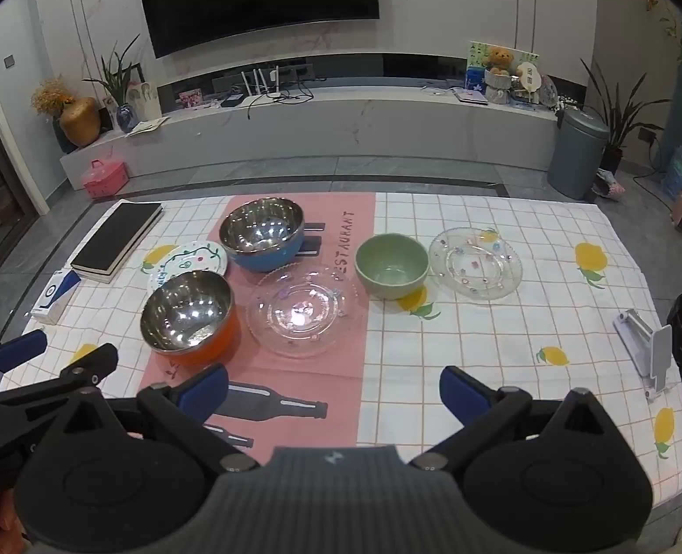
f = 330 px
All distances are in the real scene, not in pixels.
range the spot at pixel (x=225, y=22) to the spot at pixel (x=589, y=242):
174cm.
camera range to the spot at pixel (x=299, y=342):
41cm.
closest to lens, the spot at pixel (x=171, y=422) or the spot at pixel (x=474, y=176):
The spot at pixel (x=171, y=422).
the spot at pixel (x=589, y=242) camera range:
50cm.
